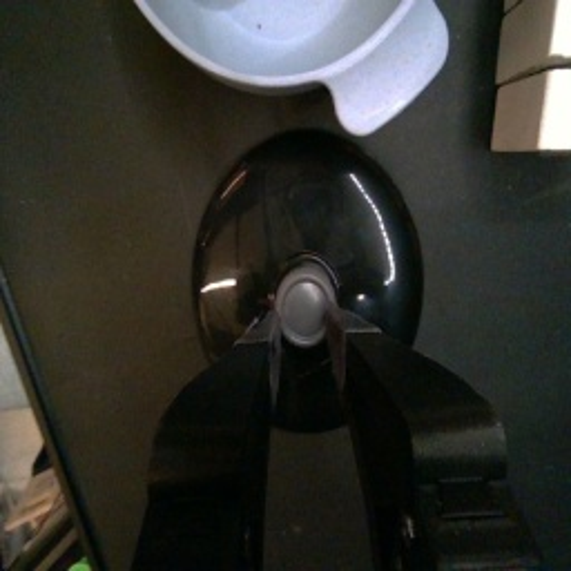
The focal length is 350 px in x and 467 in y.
100 mm: is the spot at (x=148, y=105) farther than that from the camera? (Y/N)
Y
i need the depth for the spot at (x=114, y=250)
Measure in mm.
About 194 mm
Let me know the depth of the spot at (x=246, y=139). Measure in mm.
About 183 mm
What depth does the camera see the spot at (x=97, y=210) at in mm?
About 191 mm
